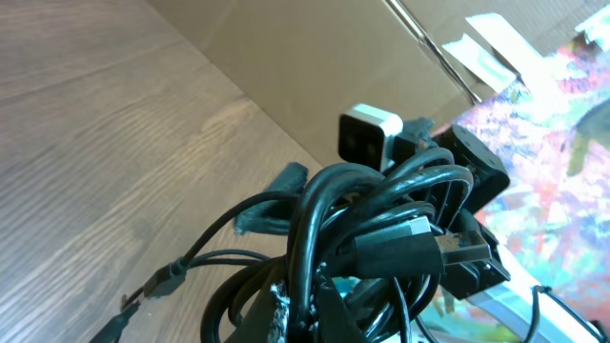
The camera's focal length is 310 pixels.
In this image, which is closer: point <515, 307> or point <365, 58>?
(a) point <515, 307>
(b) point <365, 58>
a
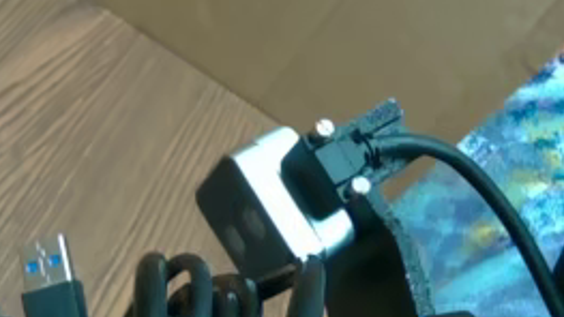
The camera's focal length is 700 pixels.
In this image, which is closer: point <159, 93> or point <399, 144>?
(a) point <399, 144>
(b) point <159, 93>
a
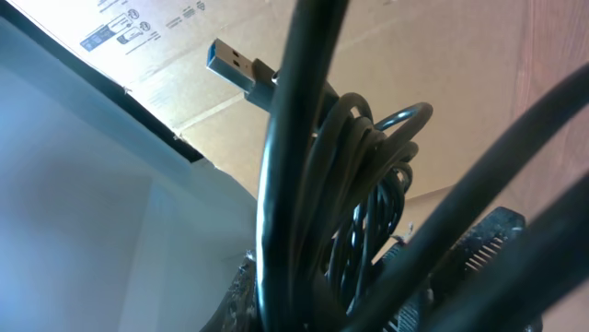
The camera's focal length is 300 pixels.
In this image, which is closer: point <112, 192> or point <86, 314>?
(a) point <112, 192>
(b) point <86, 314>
b
